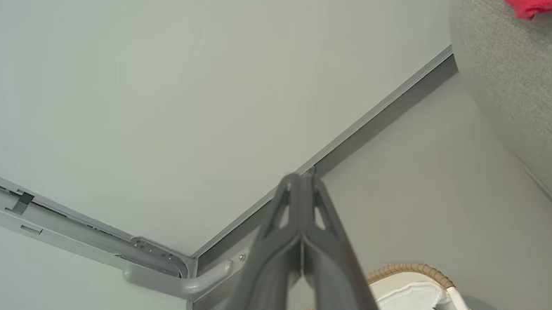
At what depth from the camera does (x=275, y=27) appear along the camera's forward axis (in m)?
0.590

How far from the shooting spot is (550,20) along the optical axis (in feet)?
0.686

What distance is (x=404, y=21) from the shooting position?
59.9 cm

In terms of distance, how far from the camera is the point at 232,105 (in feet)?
2.215

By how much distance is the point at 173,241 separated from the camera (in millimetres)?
899

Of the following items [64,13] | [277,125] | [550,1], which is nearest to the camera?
[550,1]

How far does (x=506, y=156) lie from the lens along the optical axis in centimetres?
52.0

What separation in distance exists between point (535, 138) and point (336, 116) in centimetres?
46.5

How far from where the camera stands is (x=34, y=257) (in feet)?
2.124

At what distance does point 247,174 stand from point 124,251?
1.174 feet

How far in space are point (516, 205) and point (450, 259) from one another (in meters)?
0.122

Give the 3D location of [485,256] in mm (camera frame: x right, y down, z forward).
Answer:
(295, 143, 470)

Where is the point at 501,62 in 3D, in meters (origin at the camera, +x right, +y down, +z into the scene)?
(0.176, -0.073, 0.260)

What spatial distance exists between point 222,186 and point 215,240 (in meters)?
0.188

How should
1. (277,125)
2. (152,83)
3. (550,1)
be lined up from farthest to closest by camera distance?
(277,125) → (152,83) → (550,1)

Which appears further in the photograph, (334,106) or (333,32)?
(334,106)

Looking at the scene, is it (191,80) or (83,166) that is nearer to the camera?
(191,80)

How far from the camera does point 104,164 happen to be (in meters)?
0.734

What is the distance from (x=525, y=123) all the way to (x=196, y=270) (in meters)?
0.862

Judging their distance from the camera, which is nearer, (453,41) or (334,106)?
(453,41)

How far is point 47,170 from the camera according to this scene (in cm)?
72.5

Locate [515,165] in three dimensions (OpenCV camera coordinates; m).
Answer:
(0.362, 0.016, 0.501)

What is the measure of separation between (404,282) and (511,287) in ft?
0.502
